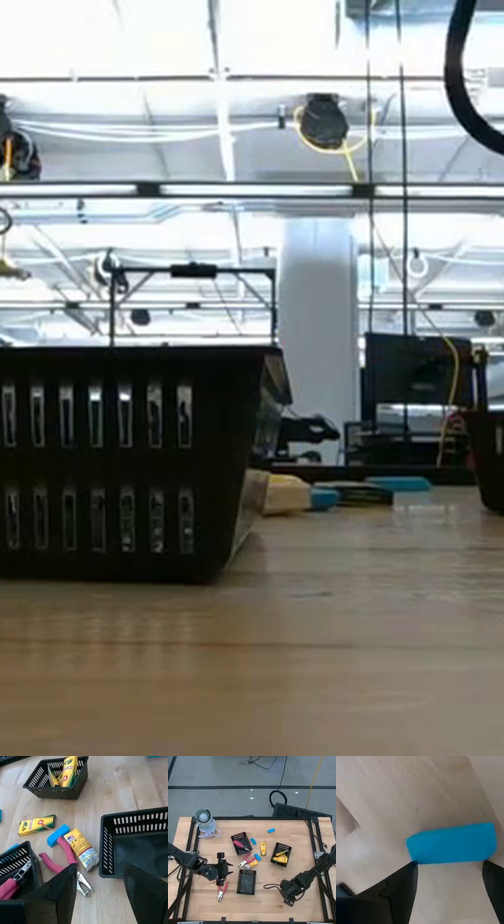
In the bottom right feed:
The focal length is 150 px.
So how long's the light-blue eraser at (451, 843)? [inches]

2.2 inches.

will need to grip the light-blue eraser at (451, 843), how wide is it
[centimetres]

2.2 centimetres.

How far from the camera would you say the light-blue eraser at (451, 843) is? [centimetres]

9.4 centimetres.

